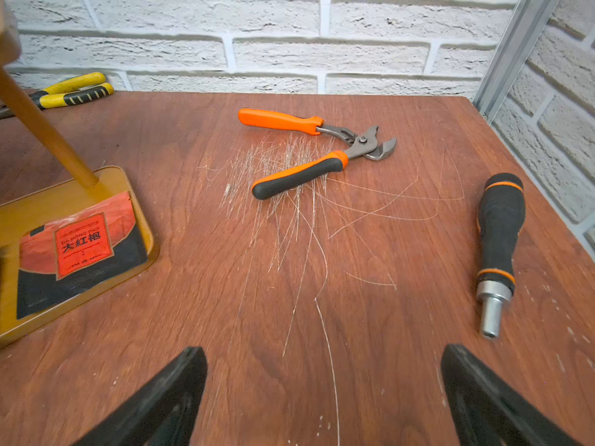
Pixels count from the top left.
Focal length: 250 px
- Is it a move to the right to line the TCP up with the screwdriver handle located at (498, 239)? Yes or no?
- Yes
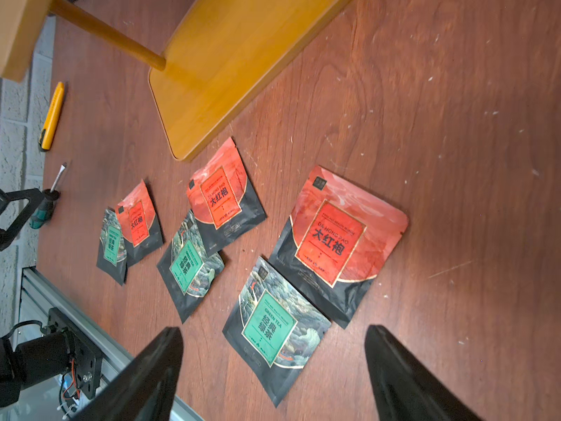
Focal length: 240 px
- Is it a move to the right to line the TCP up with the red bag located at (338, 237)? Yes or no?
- Yes
